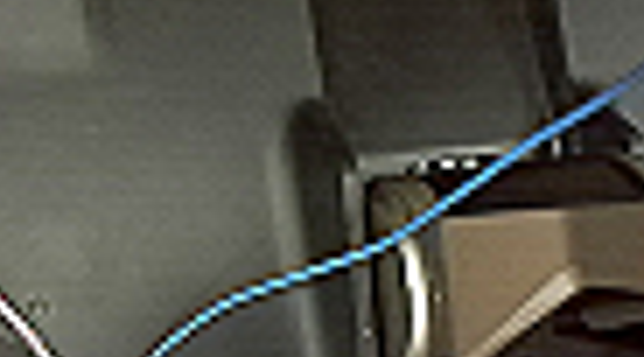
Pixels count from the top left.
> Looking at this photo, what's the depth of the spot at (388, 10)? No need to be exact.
The depth at the spot at (388, 10) is 47cm.
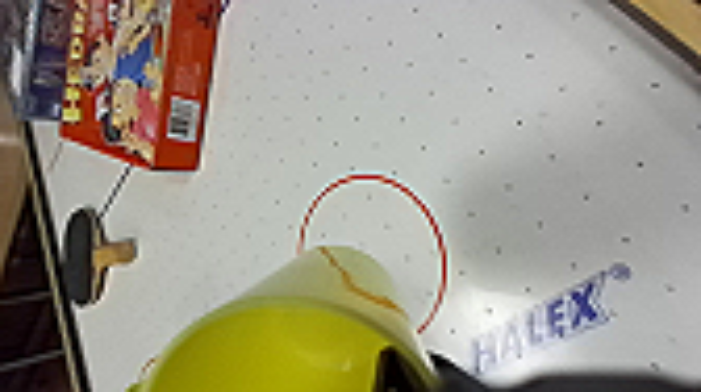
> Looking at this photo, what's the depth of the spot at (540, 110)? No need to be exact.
The depth at the spot at (540, 110) is 20cm.
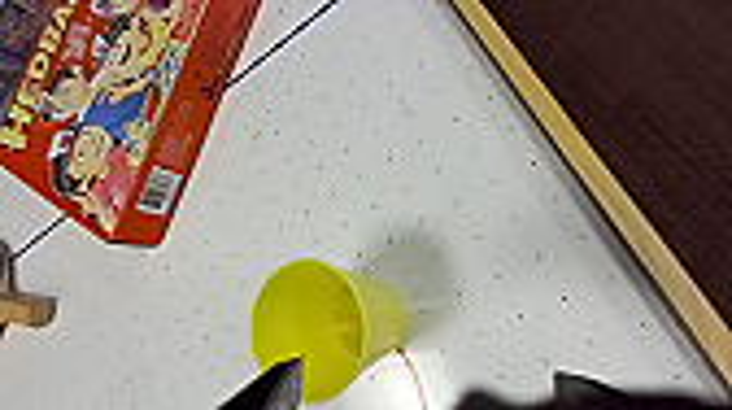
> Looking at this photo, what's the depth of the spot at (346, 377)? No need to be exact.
The depth at the spot at (346, 377) is 21cm.
